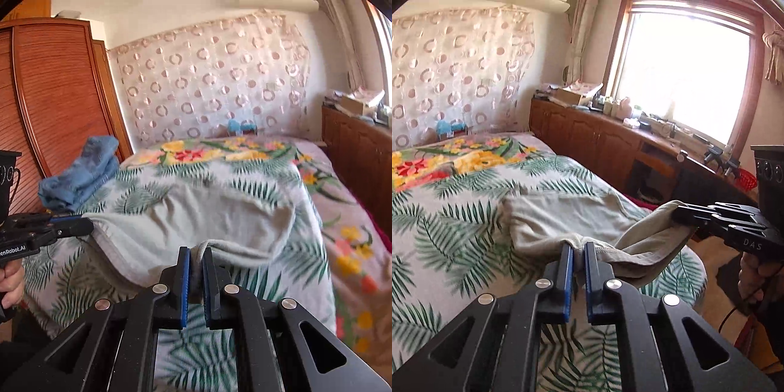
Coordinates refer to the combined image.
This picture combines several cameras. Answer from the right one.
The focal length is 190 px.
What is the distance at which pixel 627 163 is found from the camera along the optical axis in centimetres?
140.8

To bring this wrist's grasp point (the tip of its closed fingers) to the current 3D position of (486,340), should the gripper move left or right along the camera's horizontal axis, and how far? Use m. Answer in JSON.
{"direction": "left", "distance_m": 0.028}

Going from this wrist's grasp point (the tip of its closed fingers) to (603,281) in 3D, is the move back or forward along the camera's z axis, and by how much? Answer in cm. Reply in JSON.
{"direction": "back", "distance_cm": 4.5}

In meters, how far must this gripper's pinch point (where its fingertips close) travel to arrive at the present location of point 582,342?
0.115

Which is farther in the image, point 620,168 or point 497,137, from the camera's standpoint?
point 620,168

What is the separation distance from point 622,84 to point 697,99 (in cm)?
82.8

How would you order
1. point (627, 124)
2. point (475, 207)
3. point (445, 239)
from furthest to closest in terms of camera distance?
point (627, 124)
point (475, 207)
point (445, 239)

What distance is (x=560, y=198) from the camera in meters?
0.324

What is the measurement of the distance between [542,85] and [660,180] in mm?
1671

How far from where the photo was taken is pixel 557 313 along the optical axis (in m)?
0.063

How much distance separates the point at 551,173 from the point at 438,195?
253mm

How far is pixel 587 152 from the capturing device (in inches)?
64.59

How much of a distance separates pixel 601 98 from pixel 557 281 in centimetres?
194.9

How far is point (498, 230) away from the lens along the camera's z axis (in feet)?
0.823

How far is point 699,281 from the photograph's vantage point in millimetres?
257

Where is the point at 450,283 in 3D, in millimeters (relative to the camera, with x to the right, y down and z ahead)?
(-163, 103, 159)

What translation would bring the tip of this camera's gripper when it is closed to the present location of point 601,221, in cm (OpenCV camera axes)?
(3.0, 0.3, 19.1)

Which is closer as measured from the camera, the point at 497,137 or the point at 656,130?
the point at 497,137

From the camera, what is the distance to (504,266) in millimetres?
207

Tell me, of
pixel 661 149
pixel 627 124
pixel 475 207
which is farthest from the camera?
pixel 627 124

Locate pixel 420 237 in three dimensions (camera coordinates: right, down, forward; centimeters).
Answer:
(-24.7, 6.0, 18.6)

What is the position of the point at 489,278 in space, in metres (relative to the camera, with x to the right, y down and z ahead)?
(-0.118, 0.099, 0.186)

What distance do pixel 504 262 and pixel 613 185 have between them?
139.0cm

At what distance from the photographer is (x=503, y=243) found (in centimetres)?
23.4

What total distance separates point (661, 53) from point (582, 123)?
1117 millimetres

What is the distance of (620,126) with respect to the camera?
1.344m

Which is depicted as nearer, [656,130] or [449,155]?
[449,155]
